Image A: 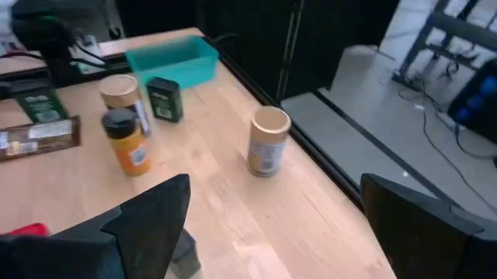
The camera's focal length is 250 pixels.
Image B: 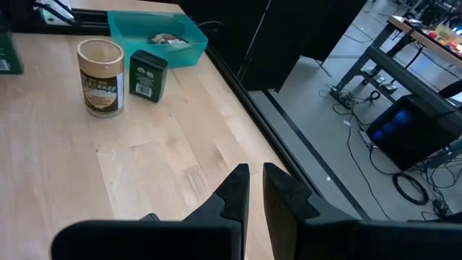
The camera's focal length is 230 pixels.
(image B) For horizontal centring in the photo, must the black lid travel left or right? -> Right
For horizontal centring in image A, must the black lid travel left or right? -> Right
